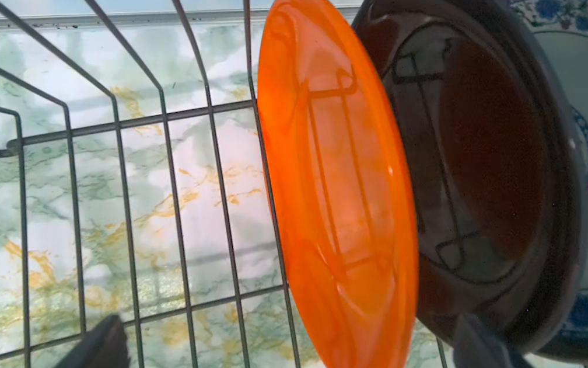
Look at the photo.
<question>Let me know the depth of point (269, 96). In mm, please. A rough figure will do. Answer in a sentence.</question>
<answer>In camera coordinates, point (269, 96) has a depth of 196 millimetres.</answer>
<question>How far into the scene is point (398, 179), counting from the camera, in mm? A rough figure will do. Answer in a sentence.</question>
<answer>Point (398, 179) is at a depth of 99 millimetres.</answer>
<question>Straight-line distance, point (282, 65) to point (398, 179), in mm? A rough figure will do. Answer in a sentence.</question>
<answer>Taking depth into account, point (282, 65) and point (398, 179) are 97 millimetres apart.</answer>
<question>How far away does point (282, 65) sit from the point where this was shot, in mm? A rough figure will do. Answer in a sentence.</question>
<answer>Measured from the camera, point (282, 65) is 176 millimetres away.</answer>
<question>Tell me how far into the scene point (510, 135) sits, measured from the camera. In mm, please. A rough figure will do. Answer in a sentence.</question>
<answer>The estimated depth of point (510, 135) from the camera is 141 millimetres.</answer>
